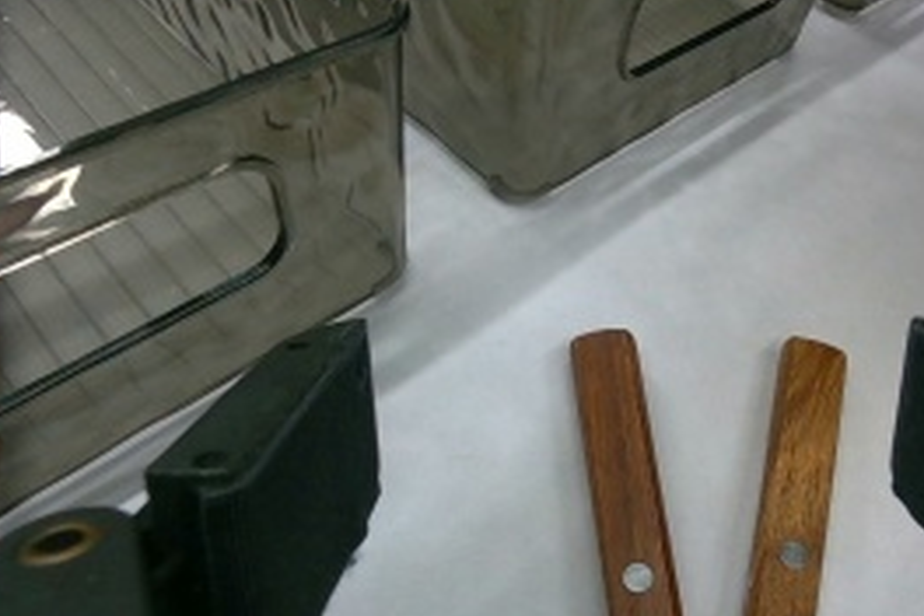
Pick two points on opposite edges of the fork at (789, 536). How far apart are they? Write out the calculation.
Actual size: about 1.5 cm
Edges: (756, 532), (825, 541)
Apparent size = sqrt((825 - 756)^2 + (541 - 532)^2) = 70 px
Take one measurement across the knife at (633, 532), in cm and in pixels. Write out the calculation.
Actual size: about 1.4 cm
Edges: (598, 538), (667, 527)
Apparent size = sqrt((667 - 598)^2 + (538 - 527)^2) = 70 px
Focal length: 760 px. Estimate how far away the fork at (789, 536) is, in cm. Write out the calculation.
Distance = focal length * actual size / apparent size = 760 * 1.5 / 70 = 16.3 cm
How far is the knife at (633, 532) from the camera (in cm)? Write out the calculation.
Distance = focal length * actual size / apparent size = 760 * 1.4 / 70 = 15.2 cm
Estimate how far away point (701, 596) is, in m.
0.161
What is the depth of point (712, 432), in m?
0.186
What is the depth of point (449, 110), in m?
0.216
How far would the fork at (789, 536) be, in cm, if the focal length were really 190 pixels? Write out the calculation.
Distance = focal length * actual size / apparent size = 190 * 1.5 / 70 = 4.1 cm
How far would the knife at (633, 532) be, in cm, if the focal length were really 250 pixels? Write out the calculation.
Distance = focal length * actual size / apparent size = 250 * 1.4 / 70 = 5.0 cm
